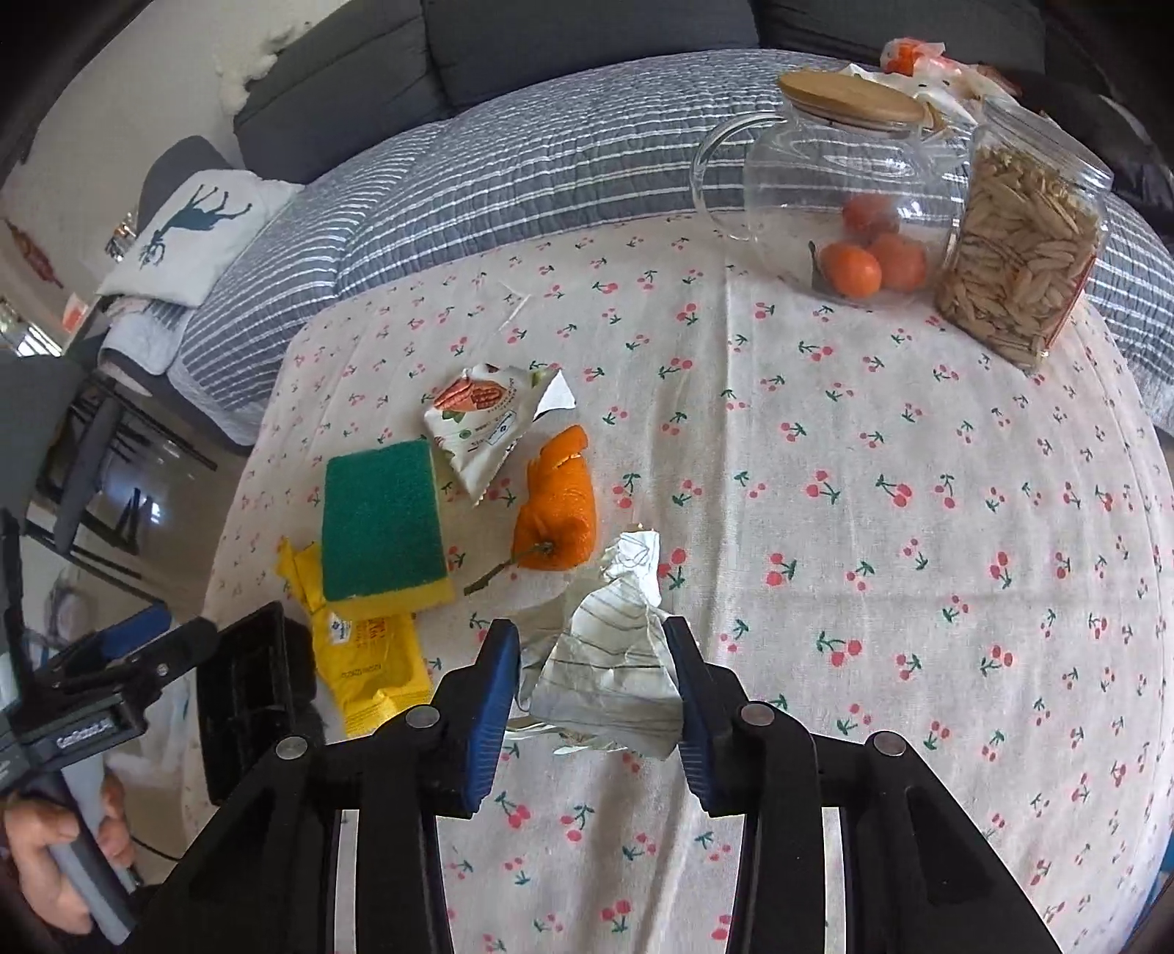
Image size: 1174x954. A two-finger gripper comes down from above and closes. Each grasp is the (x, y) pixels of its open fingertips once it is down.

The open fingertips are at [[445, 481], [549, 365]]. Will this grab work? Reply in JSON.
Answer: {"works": true}

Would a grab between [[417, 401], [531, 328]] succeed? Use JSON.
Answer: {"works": false, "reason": "misses"}

